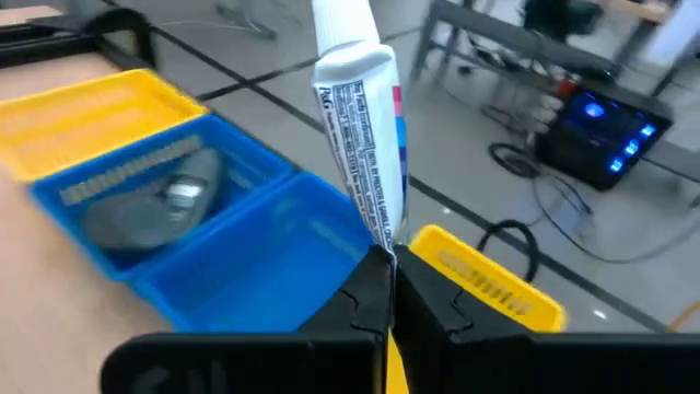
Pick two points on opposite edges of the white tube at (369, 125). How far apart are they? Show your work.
Real span ≈ 2.1 cm
Edges: (326, 131), (402, 121)
Span in the image = √((402 - 326)² + (131 - 121)²) = 77 px
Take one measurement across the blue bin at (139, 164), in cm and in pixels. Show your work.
Real span ≈ 14.9 cm
Edges: (73, 236), (253, 141)
Span in the image = √((253 - 73)² + (236 - 141)²) = 204 px
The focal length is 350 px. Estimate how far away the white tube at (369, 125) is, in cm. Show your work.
Depth = focal length × real span / span in the image = 350 × 2.1 / 77 = 9.5 cm
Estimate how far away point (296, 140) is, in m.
1.87
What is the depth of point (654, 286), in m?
1.54
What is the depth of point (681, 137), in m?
2.49
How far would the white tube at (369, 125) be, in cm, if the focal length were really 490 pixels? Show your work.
Depth = focal length × real span / span in the image = 490 × 2.1 / 77 = 13.4 cm
